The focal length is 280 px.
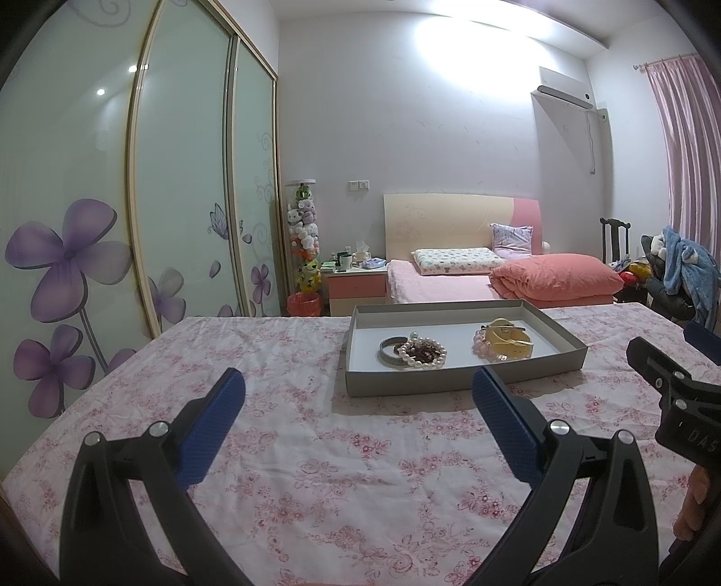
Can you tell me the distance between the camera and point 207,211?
1198 millimetres

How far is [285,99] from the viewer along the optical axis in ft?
6.421

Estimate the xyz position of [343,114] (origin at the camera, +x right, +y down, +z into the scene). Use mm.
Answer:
(-140, -1531, 2002)

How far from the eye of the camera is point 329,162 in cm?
213.2

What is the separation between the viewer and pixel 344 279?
205.8 centimetres

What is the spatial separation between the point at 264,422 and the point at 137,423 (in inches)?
6.59

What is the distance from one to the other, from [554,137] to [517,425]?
310.9cm

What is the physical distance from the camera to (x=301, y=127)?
2041 millimetres

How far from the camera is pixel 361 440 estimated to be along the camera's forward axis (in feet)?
0.763

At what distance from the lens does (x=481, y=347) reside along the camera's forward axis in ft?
1.183

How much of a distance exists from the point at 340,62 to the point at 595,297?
8.689 feet

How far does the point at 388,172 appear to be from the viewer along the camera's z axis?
2142 mm

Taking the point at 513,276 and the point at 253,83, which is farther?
the point at 253,83

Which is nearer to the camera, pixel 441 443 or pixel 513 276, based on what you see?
pixel 441 443

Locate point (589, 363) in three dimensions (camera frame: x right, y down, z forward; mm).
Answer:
(335, 101, 291)

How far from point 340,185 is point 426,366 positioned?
211.8cm

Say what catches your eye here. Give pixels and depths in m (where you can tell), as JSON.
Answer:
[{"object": "shallow grey box tray", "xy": [455, 382], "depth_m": 0.285}, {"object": "floral tablecloth", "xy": [316, 473], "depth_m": 0.194}, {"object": "cream watch", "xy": [507, 343], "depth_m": 0.318}, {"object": "nightstand", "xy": [356, 288], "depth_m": 2.070}, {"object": "pearl bracelet", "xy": [424, 359]}, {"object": "silver bangle", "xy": [389, 353]}]
